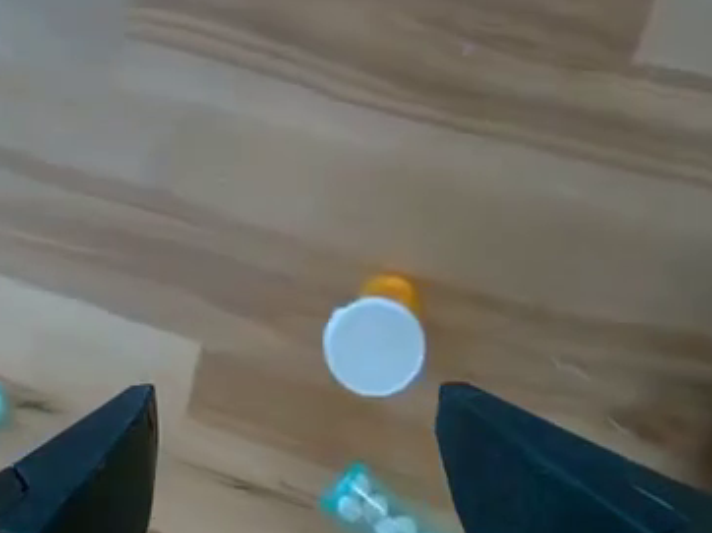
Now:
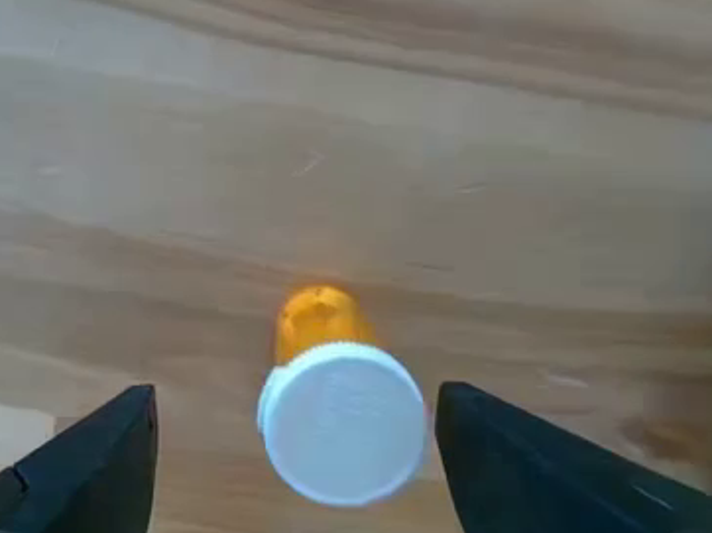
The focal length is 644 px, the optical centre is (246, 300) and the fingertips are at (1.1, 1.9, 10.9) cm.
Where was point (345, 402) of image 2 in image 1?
[375, 325]
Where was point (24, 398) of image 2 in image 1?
[185, 329]
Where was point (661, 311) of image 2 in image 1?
[654, 326]
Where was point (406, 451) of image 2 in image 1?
[413, 359]
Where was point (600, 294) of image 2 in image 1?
[604, 307]
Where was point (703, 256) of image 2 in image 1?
[690, 287]
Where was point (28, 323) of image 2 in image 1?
[197, 279]
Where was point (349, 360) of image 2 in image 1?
[382, 305]
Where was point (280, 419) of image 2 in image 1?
[335, 338]
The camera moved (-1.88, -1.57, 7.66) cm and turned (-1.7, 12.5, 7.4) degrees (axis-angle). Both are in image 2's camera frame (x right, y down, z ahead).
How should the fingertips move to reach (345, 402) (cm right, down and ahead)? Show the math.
In image 1: (375, 325)
Lens distortion: small
With the camera's turn undone = (375, 325) rotated by (1.7, -12.5, -7.4) degrees = (234, 298)
Parallax in x = 234 - 345 = -111 px
Pixels from centre = 234 - 246 = -12 px
Depth = (focal length * move right - pixels from centre * move ahead) / parallax = (644 * (-1.88) - (-12) * 7.66) / (-111) = (-1210.72 - (-91.92)) / (-111) = -1118.8 / (-111) = 10.1 cm
Right of the camera = (x - centre x) * depth / focal length = (345 - 246) * 10.1 / 644 = 1.6 cm
Down from the camera = (y - centre y) * depth / focal length = (402 - 300) * 10.1 / 644 = 1.6 cm
From the fingertips = (right, down, depth) - fingertips = (1.6, 1.6, 10.1) - (1.1, 1.9, 10.9) = (0.5, -0.3, -0.8) cm
Would the fingertips close on that exact spot? yes
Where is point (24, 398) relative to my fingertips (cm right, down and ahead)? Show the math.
In image 1: (185, 329)
Lens distortion: small
With the camera's turn undone = (185, 329) rotated by (1.7, -12.5, -7.4) degrees = (42, 328)
Parallax in y = 328 - 398 = -70 px
Pixels from centre = 328 - 300 = 28 px
Depth = (focal length * move down - pixels from centre * move ahead) / parallax = (644 * (-1.57) - 28 * 7.66) / (-70) = (-1011.08 - 214.48) / (-70) = -1225.56 / (-70) = 17.5 cm
Right of the camera = (x - centre x) * depth / focal length = (24 - 246) * 17.5 / 644 = -6.0 cm
Down from the camera = (y - centre y) * depth / focal length = (398 - 300) * 17.5 / 644 = 2.7 cm
From the fingertips = (right, down, depth) - fingertips = (-6.0, 2.7, 17.5) - (1.1, 1.9, 10.9) = (-7.1, 0.8, 6.6) cm
Would the fingertips close on that exact spot? no
